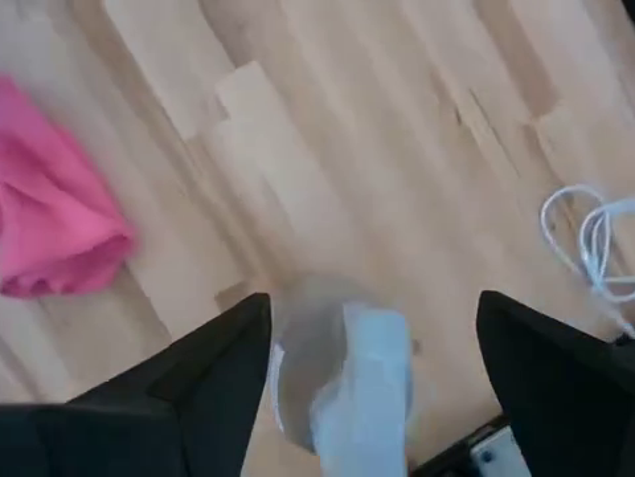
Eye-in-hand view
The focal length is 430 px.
What's the camera's distance to pixel (x=312, y=298), in centimeters?

36.7

Pixel (x=349, y=192) is how far from the camera, in centimeters?

36.7

Tell me the distance between the camera and pixel (x=550, y=133). I need it in centimeters.

37.2

What's the camera depth reading for pixel (x=541, y=225), in centimeters?

37.1

What distance separates pixel (x=607, y=223) from the camera, in centimeters?

37.1

Distance of pixel (x=349, y=192) relative to pixel (x=487, y=402), in centimeters?

22.1

How far does the camera sit from pixel (x=613, y=100), in centimeters?

37.3

